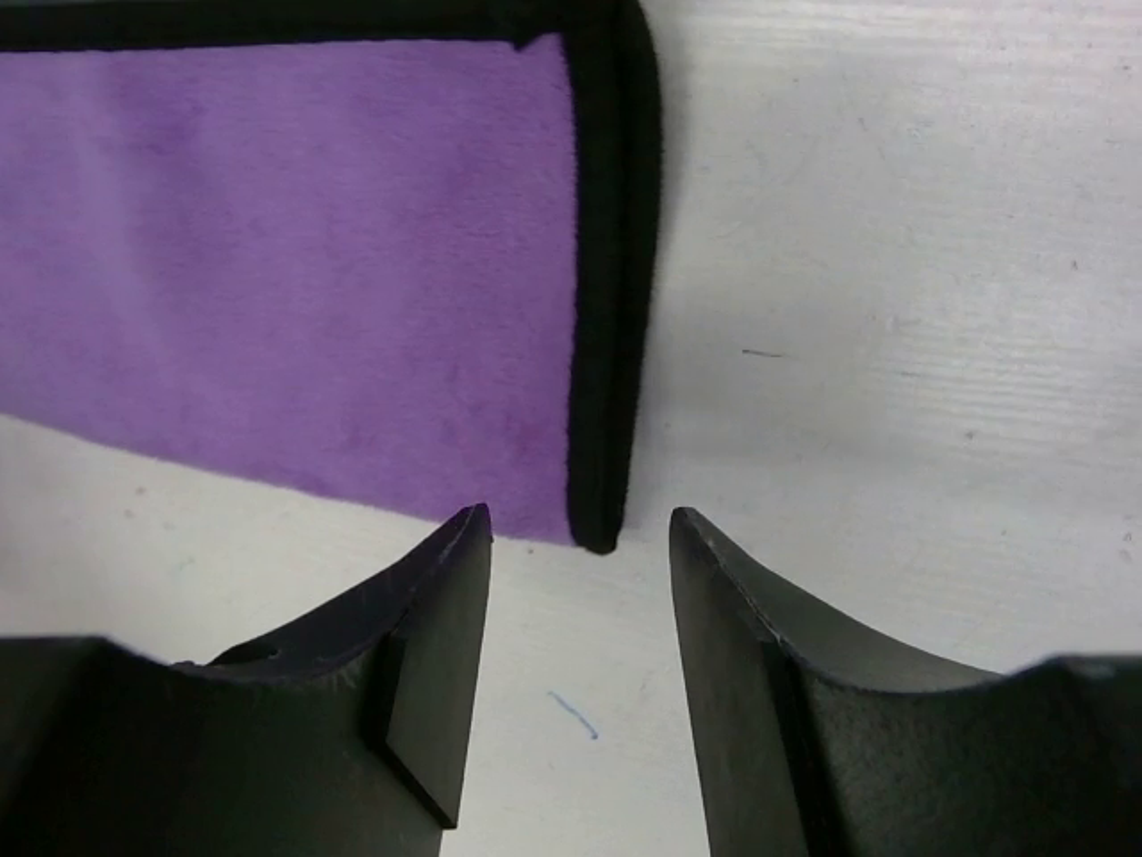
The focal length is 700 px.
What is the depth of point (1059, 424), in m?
0.161
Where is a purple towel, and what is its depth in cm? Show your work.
Pixel: (291, 266)
Endpoints: (295, 43), (295, 486)
Size in pixels = 486 - 43 = 443 px
Actual size ≈ 13.3 cm
Distance from the camera = focal length · actual size / size in pixels = 700 · 13.3 / 443 = 21.0 cm
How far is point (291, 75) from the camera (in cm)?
18.0
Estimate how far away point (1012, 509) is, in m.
0.173
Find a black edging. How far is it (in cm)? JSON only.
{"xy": [612, 70], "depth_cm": 15.2}
